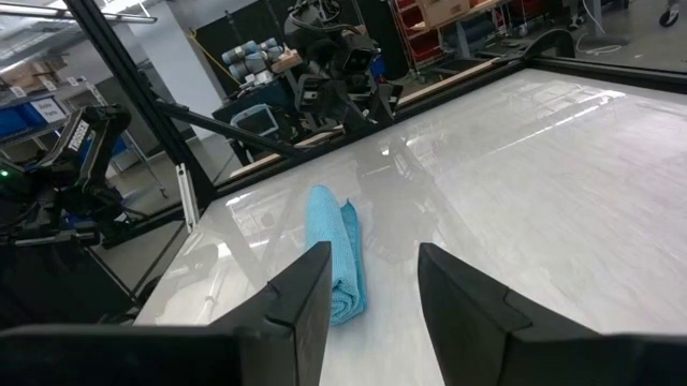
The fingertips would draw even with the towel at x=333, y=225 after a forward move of 23.1 centimeters.
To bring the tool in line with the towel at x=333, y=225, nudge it left.
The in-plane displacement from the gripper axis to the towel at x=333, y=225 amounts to 2.2 centimeters to the left and 10.1 centimeters down.
